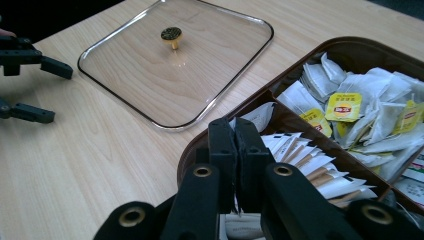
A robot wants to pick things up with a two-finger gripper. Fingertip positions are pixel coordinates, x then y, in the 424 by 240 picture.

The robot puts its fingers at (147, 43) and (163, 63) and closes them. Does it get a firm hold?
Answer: No

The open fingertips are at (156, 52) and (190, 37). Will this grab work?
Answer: Yes

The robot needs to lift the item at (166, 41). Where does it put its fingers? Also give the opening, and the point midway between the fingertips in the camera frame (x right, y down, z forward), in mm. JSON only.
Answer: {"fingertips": [[158, 49], [190, 41]], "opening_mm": 53, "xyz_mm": [-58, -121, 346]}

